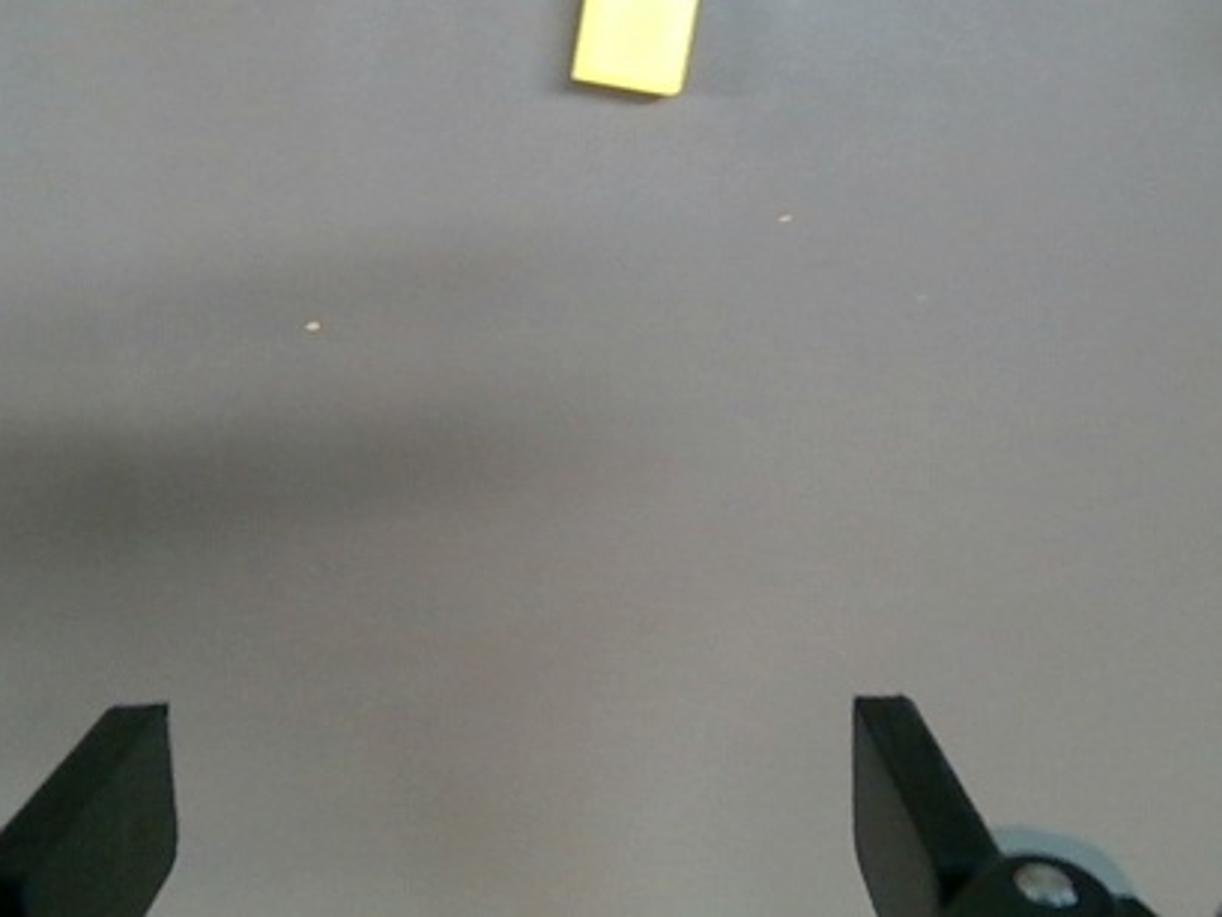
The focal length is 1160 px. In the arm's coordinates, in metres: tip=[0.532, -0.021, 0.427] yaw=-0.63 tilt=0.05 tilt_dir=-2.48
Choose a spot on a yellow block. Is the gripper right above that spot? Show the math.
Yellow block: at (637, 19)
Going straight down, the gripper lands at: (572, 278)
Error right in the image ≈ 0.033 m
Error up in the image ≈ 0.124 m
Image right, in the arm's axes = (cos(yaw), sin(yaw)) = (cos(-0.63), sin(-0.63)) = (0.808, -0.589)
Image up, in the arm's axes = (-sin(yaw), cos(yaw)) = (0.589, 0.808)
Move = error right × image right + error up × image up = 0.033 × (0.808, -0.589) + 0.124 × (0.589, 0.808) = (0.100, 0.081) m
Target = tip + move = (0.532, -0.021) + (0.100, 0.081) = (0.632, 0.060) m
Distance to move = √(0.100² + 0.081²) = 0.129 m
Lined up (within 0.02 m)? 0.129 ≥ 0.02, so no
